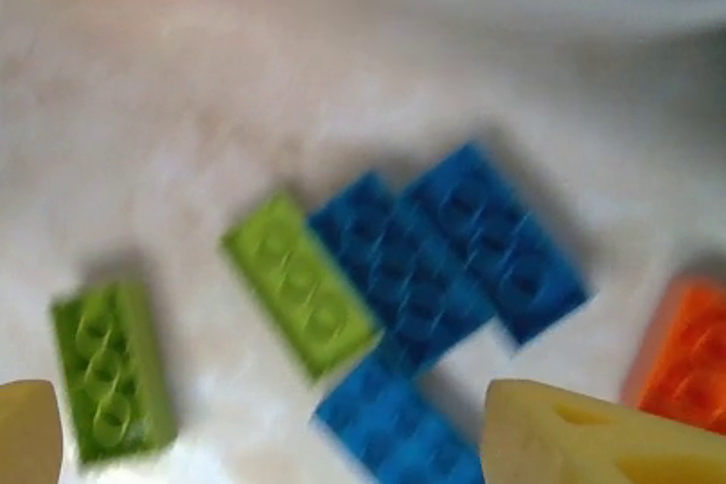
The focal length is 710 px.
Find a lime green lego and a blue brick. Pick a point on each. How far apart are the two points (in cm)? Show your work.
Lime green lego: at (324, 319), depth ≈ 25.2 cm
Blue brick: at (387, 247), depth ≈ 24.2 cm
Offset across the image ≈ 3.4 cm
Depth offset = 25.2 − 24.2 = 1.0 cm
Distance = √(offset across the image² + depth offset²) = √(3.4² + 1.0²) = 3.5 cm
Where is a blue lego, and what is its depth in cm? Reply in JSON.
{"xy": [380, 418], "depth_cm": 23.6}
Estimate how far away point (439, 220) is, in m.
0.239
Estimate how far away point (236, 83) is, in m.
0.285
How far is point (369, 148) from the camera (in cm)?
26.8
